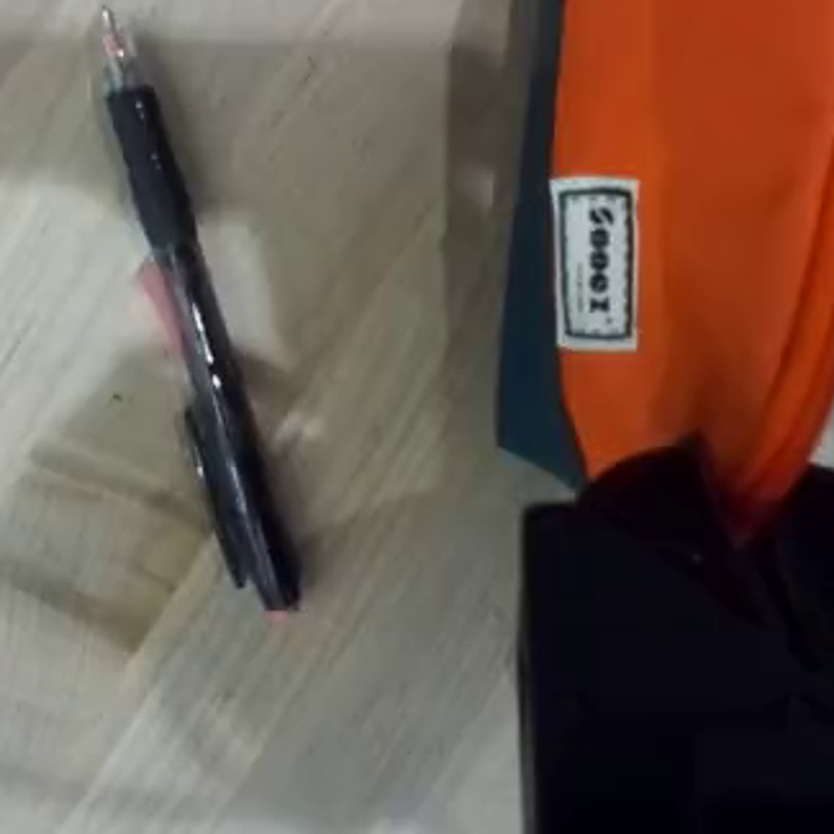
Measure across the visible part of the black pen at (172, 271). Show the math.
Physical span ≈ 14.0 cm
Endpoints: (103, 41), (276, 611)
Apparent span = √((276 − 103)² + (611 − 41)²) = 596 px
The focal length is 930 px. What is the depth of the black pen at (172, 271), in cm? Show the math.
Distance from the camera = focal length × physical span ÷ apparent span = 930 × 14.0 ÷ 596 = 21.8 cm
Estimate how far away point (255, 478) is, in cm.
23.0
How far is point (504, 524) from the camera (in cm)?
26.0
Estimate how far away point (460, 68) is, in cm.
23.6
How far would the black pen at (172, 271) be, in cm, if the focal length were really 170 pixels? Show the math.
Distance from the camera = focal length × physical span ÷ apparent span = 170 × 14.0 ÷ 596 = 4.0 cm
